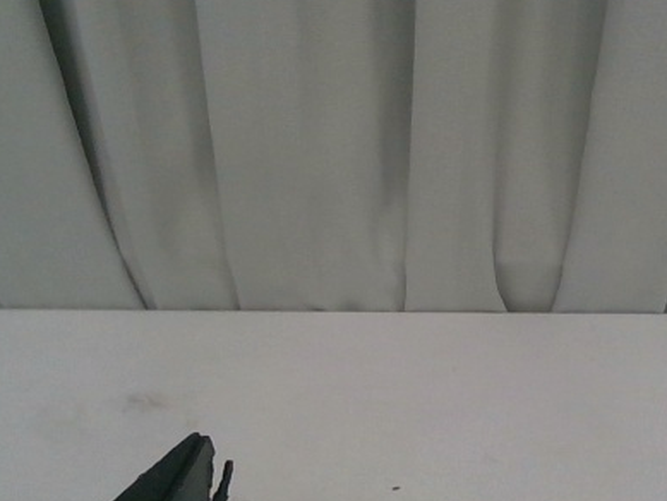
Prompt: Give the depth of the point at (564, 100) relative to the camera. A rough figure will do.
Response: Roughly 489 millimeters.

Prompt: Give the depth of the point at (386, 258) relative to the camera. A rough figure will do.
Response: Roughly 577 millimeters.

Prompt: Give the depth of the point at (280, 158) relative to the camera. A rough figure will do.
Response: Roughly 517 millimeters.

